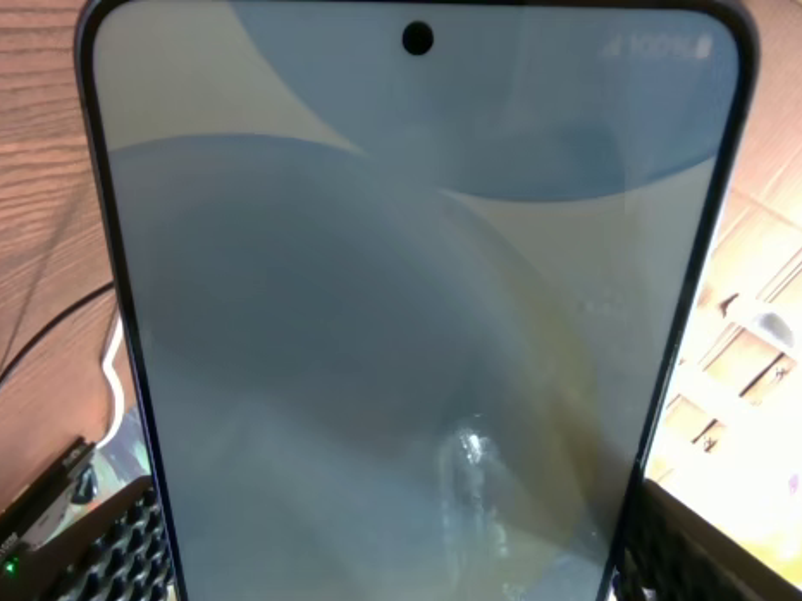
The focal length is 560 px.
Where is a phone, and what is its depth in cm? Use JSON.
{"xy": [413, 179], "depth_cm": 6.8}
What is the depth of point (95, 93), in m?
0.06
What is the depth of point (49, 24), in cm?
25.2
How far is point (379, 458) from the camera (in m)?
0.09
